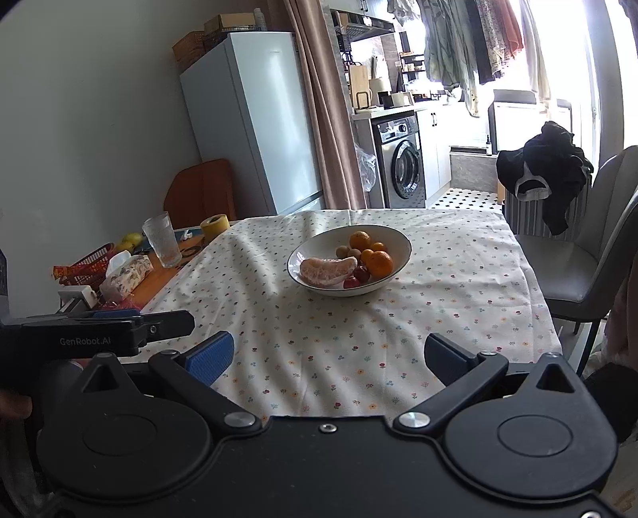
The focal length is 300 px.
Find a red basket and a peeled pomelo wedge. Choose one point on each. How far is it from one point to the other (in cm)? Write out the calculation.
Red basket: pixel (90, 264), depth ≈ 64.1 cm
Peeled pomelo wedge: pixel (327, 270), depth ≈ 46.5 cm
Gap in the image plane ≈ 66.8 cm
Depth gap = 64.1 - 46.5 = 17.6 cm
Distance = √(gap in the image plane² + depth gap²) = √(66.8² + 17.6²) = 69.1 cm
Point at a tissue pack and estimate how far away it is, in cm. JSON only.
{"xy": [127, 274], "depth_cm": 60.1}
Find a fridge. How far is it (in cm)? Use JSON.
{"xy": [255, 119], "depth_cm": 110.7}
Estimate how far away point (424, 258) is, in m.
0.489
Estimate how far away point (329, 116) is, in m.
1.345
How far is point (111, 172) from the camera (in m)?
1.103
